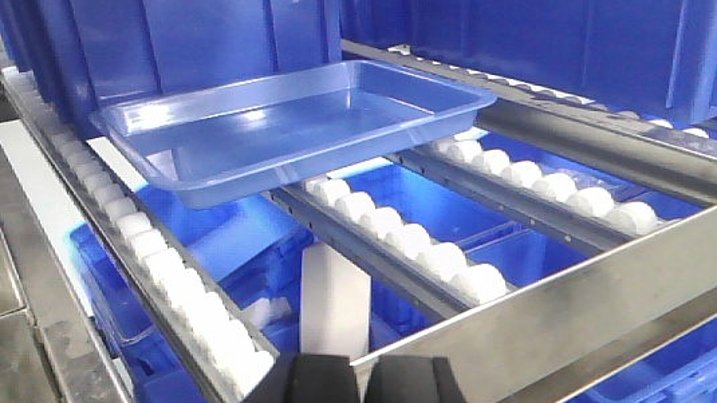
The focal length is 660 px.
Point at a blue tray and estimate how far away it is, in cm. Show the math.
Location: (213, 146)
Edges: (132, 161), (491, 94)
Size in pixels = √((491 − 132)² + (161 − 94)²) = 365 px
Actual size ≈ 31.9 cm
Depth = focal length × actual size ÷ size in pixels = 660 × 31.9 ÷ 365 = 57.7 cm
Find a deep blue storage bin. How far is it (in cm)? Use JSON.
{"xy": [678, 43], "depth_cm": 55.7}
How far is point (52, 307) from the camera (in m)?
0.342
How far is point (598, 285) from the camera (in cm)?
37.2
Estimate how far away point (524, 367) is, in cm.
36.2
